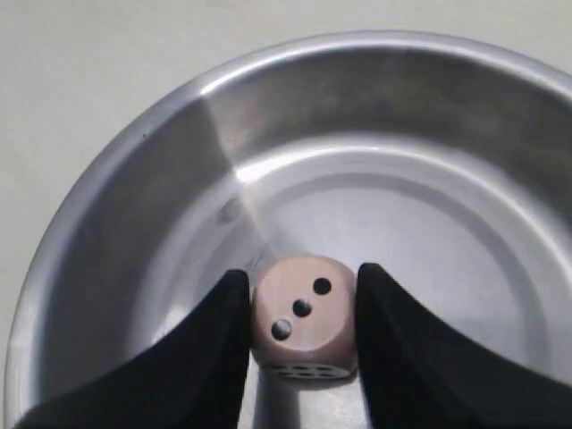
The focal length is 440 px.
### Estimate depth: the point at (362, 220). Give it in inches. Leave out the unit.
6.6

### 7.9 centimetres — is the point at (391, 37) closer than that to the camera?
no

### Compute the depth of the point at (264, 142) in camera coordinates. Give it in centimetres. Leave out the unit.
17.7

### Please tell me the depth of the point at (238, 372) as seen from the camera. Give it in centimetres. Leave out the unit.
6.7

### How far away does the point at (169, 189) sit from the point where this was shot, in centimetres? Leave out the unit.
15.9

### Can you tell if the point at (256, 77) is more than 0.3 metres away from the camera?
no

